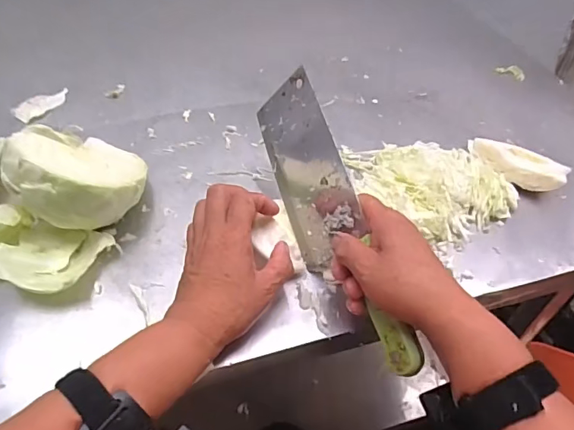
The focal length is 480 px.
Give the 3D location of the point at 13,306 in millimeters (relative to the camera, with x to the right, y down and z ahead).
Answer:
(-235, 79, 409)

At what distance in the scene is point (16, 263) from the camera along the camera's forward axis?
0.411m

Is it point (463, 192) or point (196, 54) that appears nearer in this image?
point (463, 192)

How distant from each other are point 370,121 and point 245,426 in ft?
2.156

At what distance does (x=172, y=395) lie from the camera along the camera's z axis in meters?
0.326

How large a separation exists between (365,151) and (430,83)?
0.625 ft

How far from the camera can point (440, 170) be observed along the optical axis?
19.33 inches

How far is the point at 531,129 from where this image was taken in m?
0.620

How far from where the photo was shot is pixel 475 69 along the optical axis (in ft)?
2.363

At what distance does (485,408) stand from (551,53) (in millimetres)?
1370

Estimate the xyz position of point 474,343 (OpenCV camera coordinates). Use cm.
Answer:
(12.1, 8.3, 30.7)

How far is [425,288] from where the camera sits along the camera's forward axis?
0.328 meters

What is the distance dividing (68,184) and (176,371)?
185 mm

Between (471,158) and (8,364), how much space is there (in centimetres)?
49.2

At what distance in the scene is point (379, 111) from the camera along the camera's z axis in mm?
640

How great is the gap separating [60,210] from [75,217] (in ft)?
0.047

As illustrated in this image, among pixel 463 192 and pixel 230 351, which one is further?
pixel 463 192

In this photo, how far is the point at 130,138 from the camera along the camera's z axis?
586 millimetres

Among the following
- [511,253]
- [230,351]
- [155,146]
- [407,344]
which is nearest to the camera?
[407,344]

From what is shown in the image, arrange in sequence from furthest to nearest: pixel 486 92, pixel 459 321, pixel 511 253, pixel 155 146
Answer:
pixel 486 92 → pixel 155 146 → pixel 511 253 → pixel 459 321

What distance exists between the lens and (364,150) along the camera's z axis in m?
0.584

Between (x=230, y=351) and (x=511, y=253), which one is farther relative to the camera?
(x=511, y=253)

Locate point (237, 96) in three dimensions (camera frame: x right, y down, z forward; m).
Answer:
(-0.068, -0.165, 0.664)
